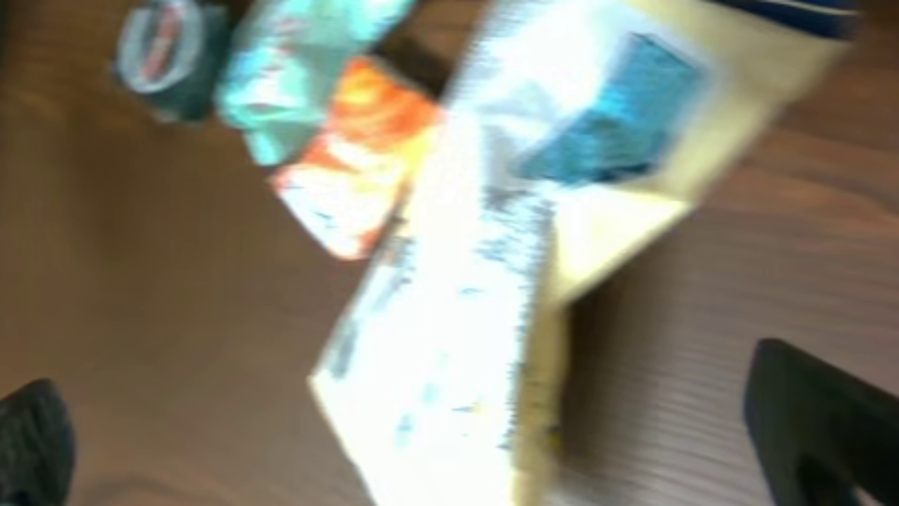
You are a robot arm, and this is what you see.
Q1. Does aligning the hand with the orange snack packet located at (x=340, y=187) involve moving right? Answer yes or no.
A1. No

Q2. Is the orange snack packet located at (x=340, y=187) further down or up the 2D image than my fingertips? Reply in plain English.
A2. The orange snack packet located at (x=340, y=187) is further up in the 2D image.

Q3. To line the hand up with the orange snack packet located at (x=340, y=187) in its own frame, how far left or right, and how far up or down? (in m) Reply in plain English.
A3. To center the orange snack packet located at (x=340, y=187) on the tool axis, the gripper moves 0.020 m to the left and 0.045 m down.

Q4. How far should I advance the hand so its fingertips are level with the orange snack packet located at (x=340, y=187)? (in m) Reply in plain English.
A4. The approach-axis offset between the TCP and the orange snack packet located at (x=340, y=187) is 0.169 m.

